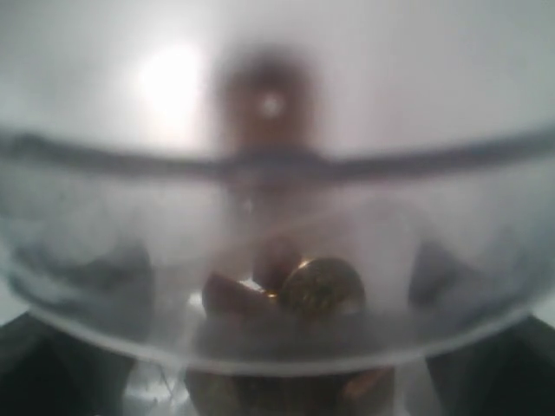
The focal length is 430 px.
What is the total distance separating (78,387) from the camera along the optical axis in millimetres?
81

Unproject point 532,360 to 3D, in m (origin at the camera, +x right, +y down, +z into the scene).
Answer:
(0.044, 0.029, 0.073)

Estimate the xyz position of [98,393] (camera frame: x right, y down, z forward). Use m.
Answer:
(-0.037, 0.043, 0.091)

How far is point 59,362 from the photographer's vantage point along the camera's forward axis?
7.4 centimetres

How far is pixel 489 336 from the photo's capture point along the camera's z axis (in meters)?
0.084

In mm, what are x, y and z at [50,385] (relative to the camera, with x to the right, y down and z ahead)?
(-37, 32, 71)

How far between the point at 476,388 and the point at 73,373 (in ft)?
0.257

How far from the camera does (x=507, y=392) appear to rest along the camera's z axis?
7.6 centimetres

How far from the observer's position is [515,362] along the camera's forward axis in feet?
0.247

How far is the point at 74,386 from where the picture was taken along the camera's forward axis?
8.0cm

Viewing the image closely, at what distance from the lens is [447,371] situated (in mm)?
100

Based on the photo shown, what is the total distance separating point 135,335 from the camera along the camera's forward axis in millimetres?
111

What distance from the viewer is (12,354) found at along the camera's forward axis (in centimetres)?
7.1
